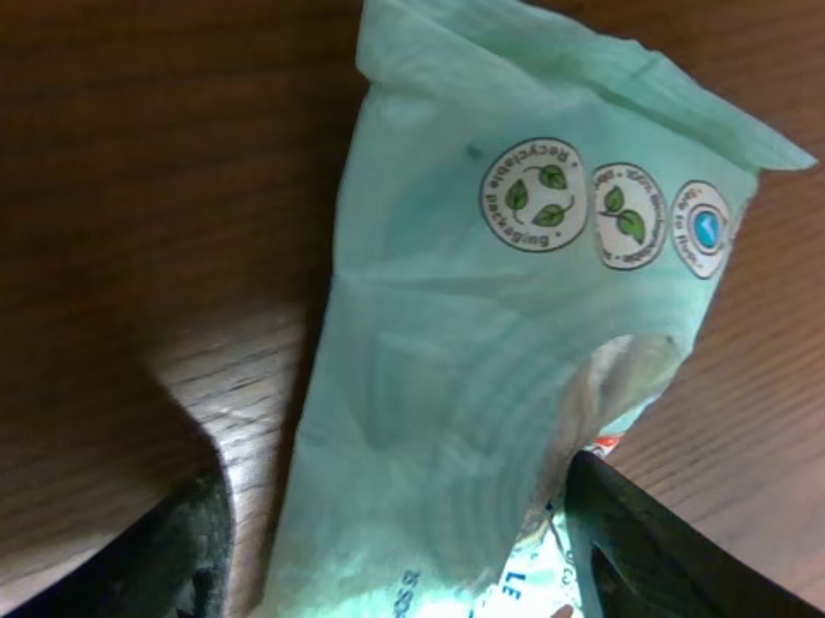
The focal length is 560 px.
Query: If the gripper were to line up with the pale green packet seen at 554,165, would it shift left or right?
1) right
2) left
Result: 1
